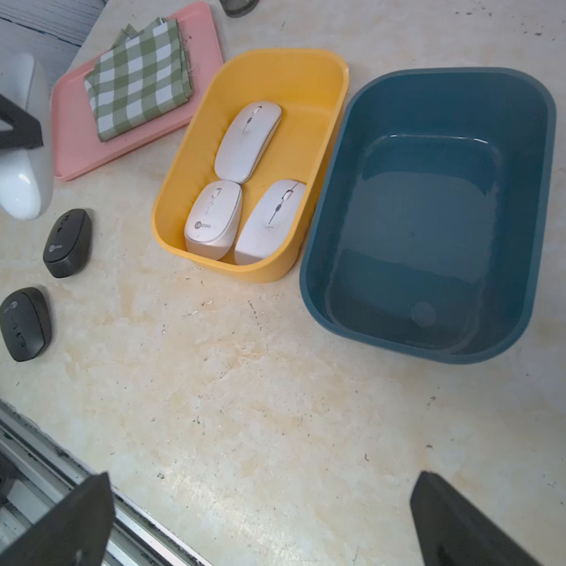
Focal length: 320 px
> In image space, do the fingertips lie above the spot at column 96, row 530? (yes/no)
Yes.
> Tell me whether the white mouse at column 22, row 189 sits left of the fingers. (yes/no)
Yes.
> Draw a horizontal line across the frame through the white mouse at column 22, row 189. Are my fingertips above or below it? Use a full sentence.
The fingertips appear below the white mouse at column 22, row 189 in the frame.
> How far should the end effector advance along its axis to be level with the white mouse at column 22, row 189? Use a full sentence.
In the pointing direction, the distance still to close between the jaws and the white mouse at column 22, row 189 is 6.3 inches.
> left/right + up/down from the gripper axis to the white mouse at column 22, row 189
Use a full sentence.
The sideways and vertical offset from the gripper's axis to the white mouse at column 22, row 189 is 6.6 inches left and 2.1 inches up.
